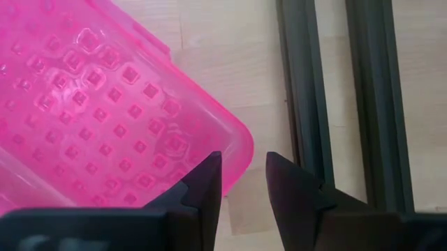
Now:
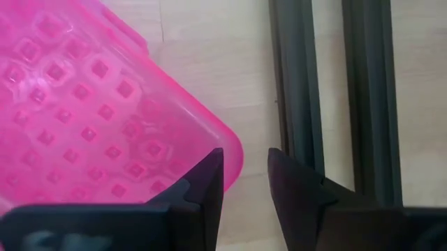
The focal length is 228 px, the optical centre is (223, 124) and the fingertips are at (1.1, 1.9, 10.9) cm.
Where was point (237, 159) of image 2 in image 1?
[248, 153]
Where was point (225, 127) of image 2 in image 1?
[239, 124]
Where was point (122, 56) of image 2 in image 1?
[149, 62]
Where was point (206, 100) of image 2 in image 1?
[222, 100]
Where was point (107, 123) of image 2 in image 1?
[136, 120]
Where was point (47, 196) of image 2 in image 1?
[85, 184]
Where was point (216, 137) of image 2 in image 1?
[231, 133]
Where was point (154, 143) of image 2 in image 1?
[175, 138]
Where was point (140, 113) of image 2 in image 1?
[163, 111]
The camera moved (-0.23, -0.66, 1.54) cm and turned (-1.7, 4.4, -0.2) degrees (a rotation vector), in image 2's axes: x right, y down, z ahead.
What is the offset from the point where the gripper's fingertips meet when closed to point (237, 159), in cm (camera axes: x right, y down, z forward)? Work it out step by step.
Match in image 1: (248, 153)
Lens distortion: small
Corrected for the turn = (248, 153) rotated by (1.7, -4.4, 0.2) degrees = (230, 146)
Parallax in y = 146 - 159 = -13 px
Pixels from centre = 146 - 124 = 22 px
Depth = (focal length × move down - pixels from centre × move ahead) / parallax = (228 × (-0.66) - 22 × 1.54) / (-13) = (-150.48 - 33.88) / (-13) = -184.36 / (-13) = 14.2 cm
Right of the camera = (x - centre x) × depth / focal length = (237 - 223) × 14.2 / 228 = 0.9 cm
Down from the camera = (y - centre y) × depth / focal length = (159 - 124) × 14.2 / 228 = 2.2 cm
Offset = (right, down, depth) - fingertips = (0.9, 2.2, 14.2) - (1.1, 1.9, 10.9) = (-0.2, 0.3, 3.3) cm
Would closing now pinch that exact spot? no
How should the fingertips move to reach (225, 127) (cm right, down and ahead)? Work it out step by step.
Match in image 1: (239, 124)
Lens distortion: small
Corrected for the turn = (239, 124) rotated by (1.7, -4.4, 0.2) degrees = (221, 117)
Parallax in y = 117 - 127 = -10 px
Pixels from centre = 117 - 124 = -7 px
Depth = (focal length × move down - pixels from centre × move ahead) / parallax = (228 × (-0.66) - (-7) × 1.54) / (-10) = (-150.48 - (-10.78)) / (-10) = -139.7 / (-10) = 14.0 cm
Right of the camera = (x - centre x) × depth / focal length = (225 - 223) × 14.0 / 228 = 0.1 cm
Down from the camera = (y - centre y) × depth / focal length = (127 - 124) × 14.0 / 228 = 0.2 cm
Offset = (right, down, depth) - fingertips = (0.1, 0.2, 14.0) - (1.1, 1.9, 10.9) = (-1.0, -1.7, 3.1) cm
Would closing now pinch that exact spot? no
